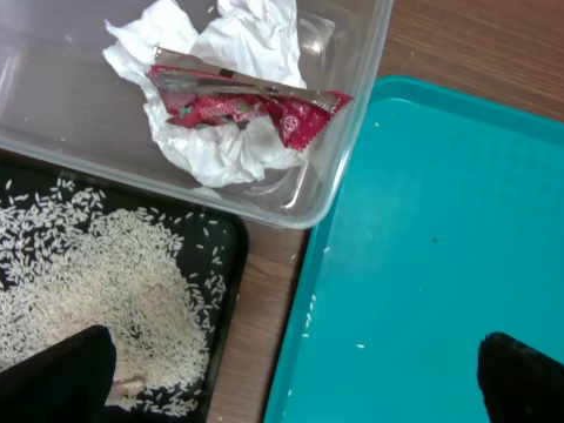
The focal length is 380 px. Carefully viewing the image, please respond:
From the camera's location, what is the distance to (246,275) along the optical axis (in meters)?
0.318

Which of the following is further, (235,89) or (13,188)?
(13,188)

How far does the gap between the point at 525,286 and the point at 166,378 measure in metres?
0.320

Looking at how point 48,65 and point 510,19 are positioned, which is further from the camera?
point 510,19

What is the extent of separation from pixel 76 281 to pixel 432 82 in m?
0.339

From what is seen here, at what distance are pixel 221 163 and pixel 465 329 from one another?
0.252 meters

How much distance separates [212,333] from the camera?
0.313m

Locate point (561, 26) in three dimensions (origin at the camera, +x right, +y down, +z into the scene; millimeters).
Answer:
(256, -170, 336)

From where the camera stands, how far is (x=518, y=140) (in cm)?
33.0

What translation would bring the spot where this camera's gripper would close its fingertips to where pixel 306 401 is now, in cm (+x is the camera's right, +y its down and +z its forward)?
(1.7, 12.6, 22.4)

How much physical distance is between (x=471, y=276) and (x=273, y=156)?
20.3 cm

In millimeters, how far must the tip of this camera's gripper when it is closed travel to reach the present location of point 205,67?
194

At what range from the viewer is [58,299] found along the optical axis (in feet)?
0.998

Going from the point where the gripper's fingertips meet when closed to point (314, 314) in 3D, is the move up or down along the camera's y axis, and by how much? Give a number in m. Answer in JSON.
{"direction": "down", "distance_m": 0.052}

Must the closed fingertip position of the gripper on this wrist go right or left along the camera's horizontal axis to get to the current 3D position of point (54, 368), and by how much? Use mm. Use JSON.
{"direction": "left", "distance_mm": 47}

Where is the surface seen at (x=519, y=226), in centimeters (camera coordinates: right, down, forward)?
(21.3, 1.3, 33.0)

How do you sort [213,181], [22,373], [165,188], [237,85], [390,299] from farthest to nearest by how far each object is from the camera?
1. [390,299]
2. [213,181]
3. [165,188]
4. [237,85]
5. [22,373]

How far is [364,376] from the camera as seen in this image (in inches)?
12.66

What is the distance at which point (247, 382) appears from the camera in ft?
1.044

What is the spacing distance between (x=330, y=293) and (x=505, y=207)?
174 millimetres

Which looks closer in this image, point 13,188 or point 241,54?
point 241,54

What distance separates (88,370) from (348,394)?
0.282 m

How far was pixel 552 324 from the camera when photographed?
332 millimetres

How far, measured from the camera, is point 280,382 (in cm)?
31.2

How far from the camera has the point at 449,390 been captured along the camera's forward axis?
12.83 inches

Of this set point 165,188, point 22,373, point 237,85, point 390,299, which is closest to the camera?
point 22,373

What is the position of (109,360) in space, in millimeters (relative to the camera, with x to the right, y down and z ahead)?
(-43, 37, 96)
